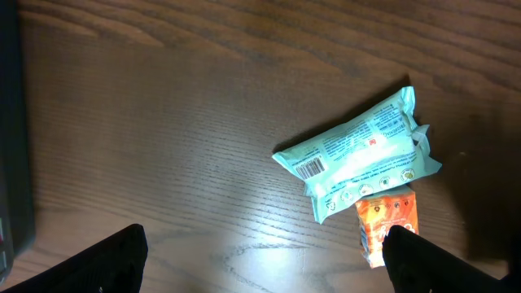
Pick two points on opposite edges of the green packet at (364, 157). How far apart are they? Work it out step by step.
Actual size ≈ 12.2 cm
Endpoints: (304, 188), (427, 125)
Apparent size = √((427 − 304)² + (188 − 125)²) = 138 px
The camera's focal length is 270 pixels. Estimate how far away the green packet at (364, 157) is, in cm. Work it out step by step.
Distance = focal length × actual size / apparent size = 270 × 12.2 / 138 = 23.9 cm
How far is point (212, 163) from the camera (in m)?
0.264
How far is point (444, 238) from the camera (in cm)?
27.5
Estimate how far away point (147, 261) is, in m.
0.301
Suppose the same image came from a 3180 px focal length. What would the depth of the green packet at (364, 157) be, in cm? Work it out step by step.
Distance = focal length × actual size / apparent size = 3180 × 12.2 / 138 = 281.1 cm
